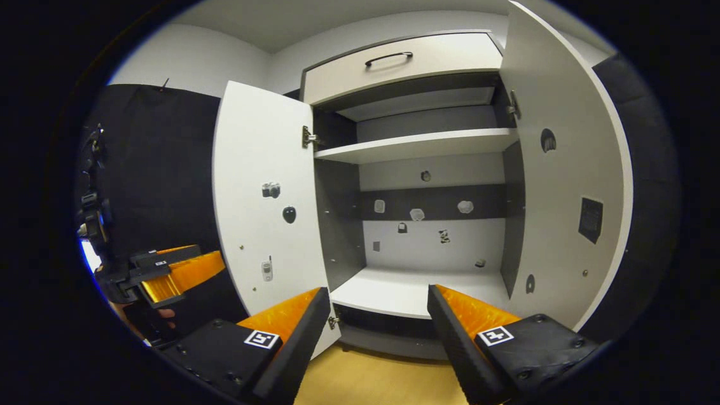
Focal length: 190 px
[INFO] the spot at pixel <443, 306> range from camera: 10cm
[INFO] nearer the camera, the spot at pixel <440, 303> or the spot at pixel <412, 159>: the spot at pixel <440, 303>
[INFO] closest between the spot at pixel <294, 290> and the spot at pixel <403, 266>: the spot at pixel <294, 290>
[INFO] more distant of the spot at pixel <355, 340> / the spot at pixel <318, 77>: the spot at pixel <355, 340>
